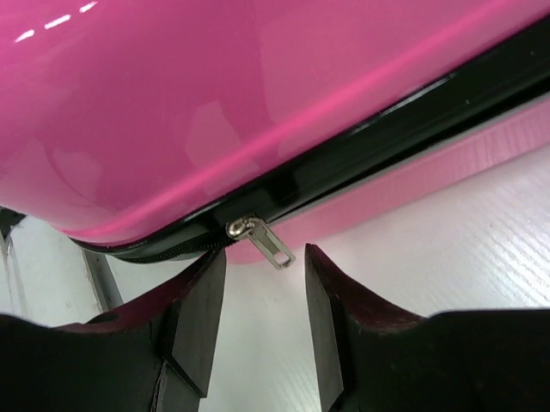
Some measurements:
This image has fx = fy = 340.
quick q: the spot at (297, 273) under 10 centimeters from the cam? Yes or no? no
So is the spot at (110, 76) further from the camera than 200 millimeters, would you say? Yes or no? no
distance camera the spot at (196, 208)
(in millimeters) Looks like 134 millimeters.
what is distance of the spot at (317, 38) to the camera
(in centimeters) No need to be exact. It's about 9 centimeters away.
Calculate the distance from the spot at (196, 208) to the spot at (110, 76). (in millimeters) That's roughly 59 millimeters.
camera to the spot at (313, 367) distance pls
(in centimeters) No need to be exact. 23 centimeters.
